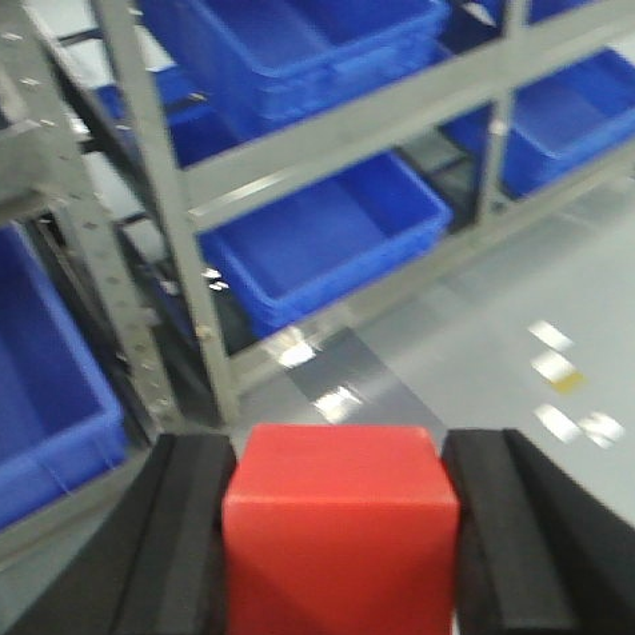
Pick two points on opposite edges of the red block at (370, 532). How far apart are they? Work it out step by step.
Real size: about 3.5 cm
Edge pixels: (223, 532), (458, 532)
Apparent size = 458 - 223 = 235 px
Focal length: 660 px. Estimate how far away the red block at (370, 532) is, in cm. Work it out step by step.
Distance = focal length * real size / apparent size = 660 * 3.5 / 235 = 9.8 cm
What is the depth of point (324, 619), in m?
0.103
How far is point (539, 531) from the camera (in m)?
0.091
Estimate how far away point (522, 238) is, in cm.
155.7
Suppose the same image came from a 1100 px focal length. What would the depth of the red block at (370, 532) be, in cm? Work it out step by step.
Distance = focal length * real size / apparent size = 1100 * 3.5 / 235 = 16.4 cm
